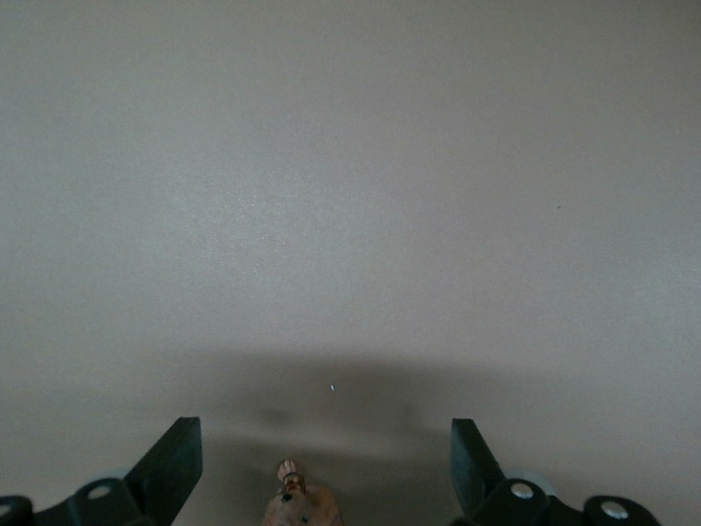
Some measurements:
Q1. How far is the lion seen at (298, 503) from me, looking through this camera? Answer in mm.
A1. Approx. 202 millimetres.

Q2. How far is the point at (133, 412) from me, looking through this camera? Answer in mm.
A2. Approx. 215 millimetres.

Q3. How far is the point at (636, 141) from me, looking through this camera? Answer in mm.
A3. Approx. 246 millimetres.

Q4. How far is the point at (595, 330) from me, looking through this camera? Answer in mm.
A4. Approx. 237 millimetres.

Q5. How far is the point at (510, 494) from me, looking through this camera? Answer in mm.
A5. Approx. 102 millimetres.

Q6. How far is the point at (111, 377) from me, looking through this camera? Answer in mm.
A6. Approx. 215 millimetres.

